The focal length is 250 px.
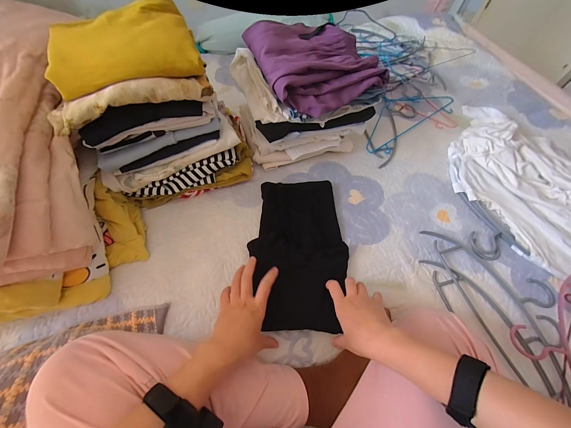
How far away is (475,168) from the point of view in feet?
2.091

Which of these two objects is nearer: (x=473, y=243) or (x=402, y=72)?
(x=473, y=243)

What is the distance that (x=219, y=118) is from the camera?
549 millimetres

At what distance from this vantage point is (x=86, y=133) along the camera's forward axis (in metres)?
0.417

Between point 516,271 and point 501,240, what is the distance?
0.229 ft

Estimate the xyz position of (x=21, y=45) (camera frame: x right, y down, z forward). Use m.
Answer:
(-0.481, -0.306, 0.451)

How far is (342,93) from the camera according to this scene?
1.661 feet

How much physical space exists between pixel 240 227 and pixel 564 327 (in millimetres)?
653

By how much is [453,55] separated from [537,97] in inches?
11.86

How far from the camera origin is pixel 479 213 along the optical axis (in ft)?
1.928

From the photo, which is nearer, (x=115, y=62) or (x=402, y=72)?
(x=115, y=62)

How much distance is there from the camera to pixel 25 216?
35.1 cm

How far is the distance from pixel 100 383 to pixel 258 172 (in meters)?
0.480

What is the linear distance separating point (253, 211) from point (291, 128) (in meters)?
0.202

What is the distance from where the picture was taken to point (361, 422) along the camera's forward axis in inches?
13.40

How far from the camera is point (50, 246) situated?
14.59 inches

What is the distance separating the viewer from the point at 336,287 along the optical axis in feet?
1.389

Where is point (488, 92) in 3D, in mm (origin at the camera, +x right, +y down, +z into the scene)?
(655, -395, 801)

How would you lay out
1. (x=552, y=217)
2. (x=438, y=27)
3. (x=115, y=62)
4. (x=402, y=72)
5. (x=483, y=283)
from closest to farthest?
(x=115, y=62) → (x=483, y=283) → (x=552, y=217) → (x=402, y=72) → (x=438, y=27)

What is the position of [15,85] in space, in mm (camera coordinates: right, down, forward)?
(-447, -214, 409)

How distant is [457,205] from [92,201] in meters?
0.796

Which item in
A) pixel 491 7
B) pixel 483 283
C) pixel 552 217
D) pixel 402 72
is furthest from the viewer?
pixel 491 7
